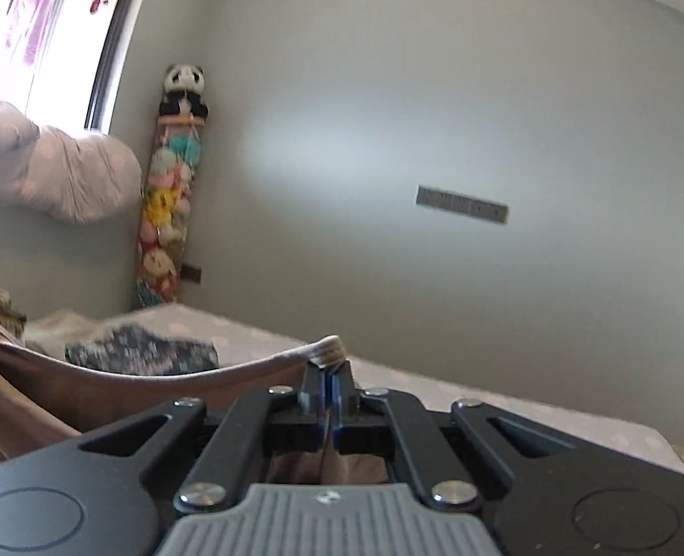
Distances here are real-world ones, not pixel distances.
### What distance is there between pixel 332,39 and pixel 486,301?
1.55 meters

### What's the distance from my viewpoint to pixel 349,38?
1.98 meters

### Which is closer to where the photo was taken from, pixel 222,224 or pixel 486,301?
pixel 486,301

